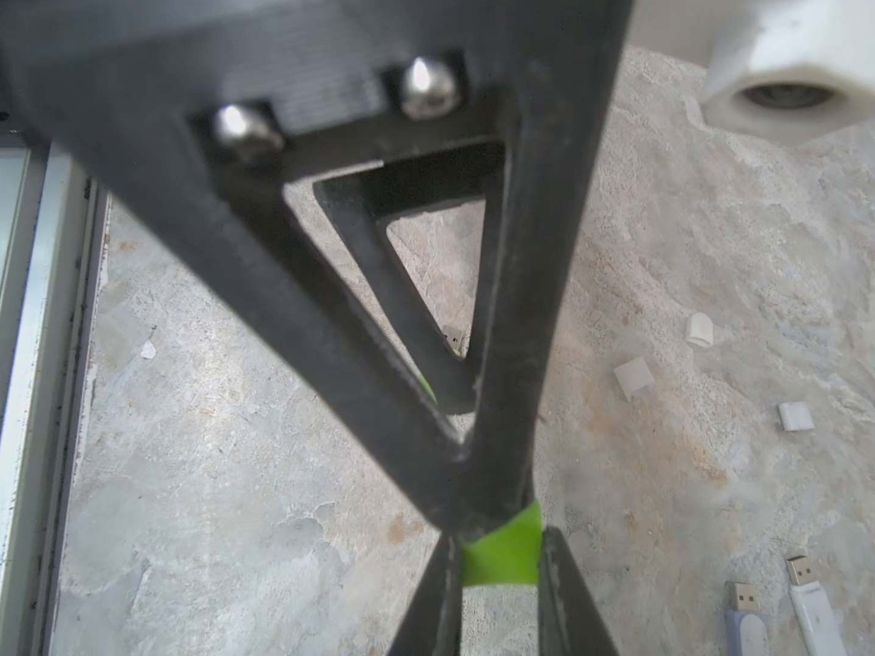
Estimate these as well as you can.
[request] Depth to the small green cover seen at (501, 551), please. Give it in centimeters. Round it. Answer in a sentence.
[reply] The z-distance from the camera to the small green cover seen at (501, 551) is 8cm.
